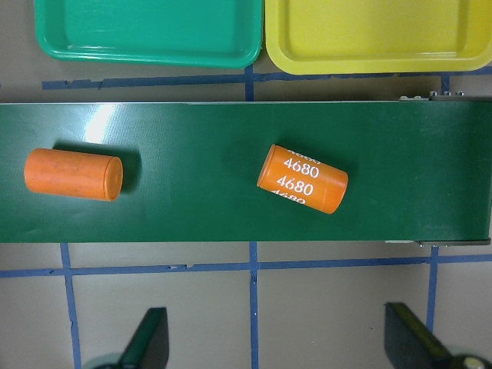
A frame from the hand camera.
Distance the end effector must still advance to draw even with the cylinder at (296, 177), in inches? 7.7 in
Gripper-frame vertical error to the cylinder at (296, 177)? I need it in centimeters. 4.4 cm up
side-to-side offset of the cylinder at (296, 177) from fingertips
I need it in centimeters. 3.5 cm right
